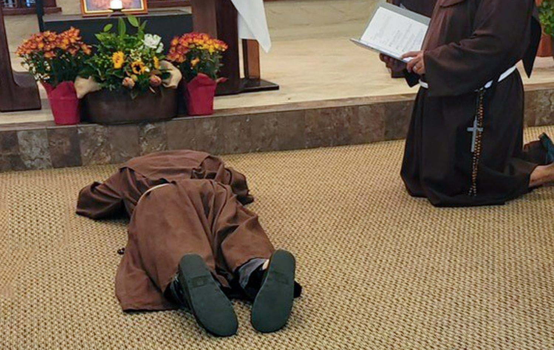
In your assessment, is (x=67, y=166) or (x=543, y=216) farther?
(x=67, y=166)

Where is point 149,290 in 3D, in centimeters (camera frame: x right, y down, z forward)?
(-37, 34, 216)

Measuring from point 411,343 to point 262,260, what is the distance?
19.0 inches

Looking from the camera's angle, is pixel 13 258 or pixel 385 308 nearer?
pixel 385 308

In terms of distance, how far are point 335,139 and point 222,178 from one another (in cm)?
121

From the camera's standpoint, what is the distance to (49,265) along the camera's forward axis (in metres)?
2.42

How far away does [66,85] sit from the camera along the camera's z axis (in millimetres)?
3457

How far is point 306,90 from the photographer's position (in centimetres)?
418

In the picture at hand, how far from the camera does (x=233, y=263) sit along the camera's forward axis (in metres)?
2.13

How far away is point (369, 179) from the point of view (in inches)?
128

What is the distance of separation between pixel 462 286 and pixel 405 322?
30cm

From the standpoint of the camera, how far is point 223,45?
3.65m

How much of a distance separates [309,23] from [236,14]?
8.81 feet

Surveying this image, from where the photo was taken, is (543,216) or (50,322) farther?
(543,216)

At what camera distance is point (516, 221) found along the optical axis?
107 inches

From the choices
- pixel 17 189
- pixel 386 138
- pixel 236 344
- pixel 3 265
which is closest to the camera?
pixel 236 344

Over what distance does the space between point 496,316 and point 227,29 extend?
2465 mm

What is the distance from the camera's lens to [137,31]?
382 centimetres

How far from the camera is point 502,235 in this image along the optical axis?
2.59 metres

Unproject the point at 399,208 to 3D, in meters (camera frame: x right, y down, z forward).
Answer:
(0.48, 0.13, 2.88)

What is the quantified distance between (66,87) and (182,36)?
2.02 feet

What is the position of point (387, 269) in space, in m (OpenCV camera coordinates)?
(0.35, 0.30, 2.34)

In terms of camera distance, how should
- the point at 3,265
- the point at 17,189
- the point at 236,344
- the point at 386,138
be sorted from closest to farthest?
the point at 236,344 < the point at 3,265 < the point at 17,189 < the point at 386,138
